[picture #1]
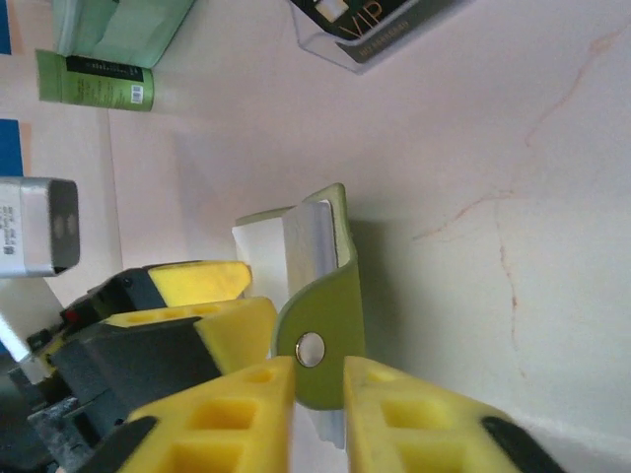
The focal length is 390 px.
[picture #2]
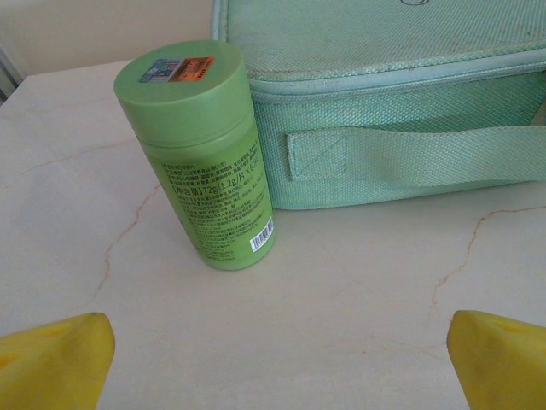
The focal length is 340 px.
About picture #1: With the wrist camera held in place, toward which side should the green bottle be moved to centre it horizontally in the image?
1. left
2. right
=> 2
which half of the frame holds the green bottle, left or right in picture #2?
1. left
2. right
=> 1
